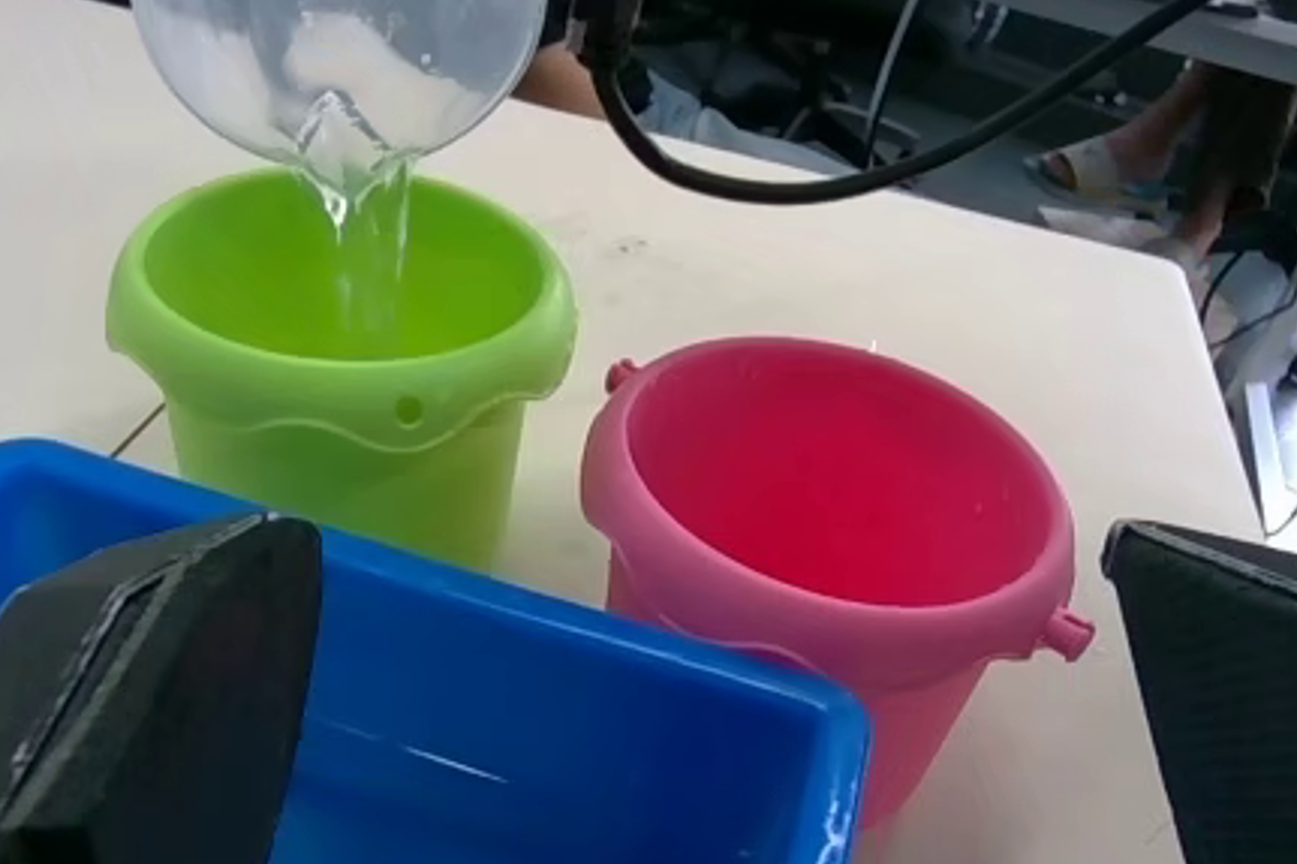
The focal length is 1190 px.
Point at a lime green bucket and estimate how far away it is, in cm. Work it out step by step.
Location: (326, 413)
Edge pixels: (120, 266), (525, 401)
Size in the image = √((525 − 120)² + (401 − 266)²) = 427 px
Physical size ≈ 9.5 cm
Distance from the camera = focal length × physical size / size in the image = 1190 × 9.5 / 427 = 26.5 cm
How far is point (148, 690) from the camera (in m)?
0.064
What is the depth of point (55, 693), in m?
0.063
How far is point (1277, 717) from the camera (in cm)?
7.5
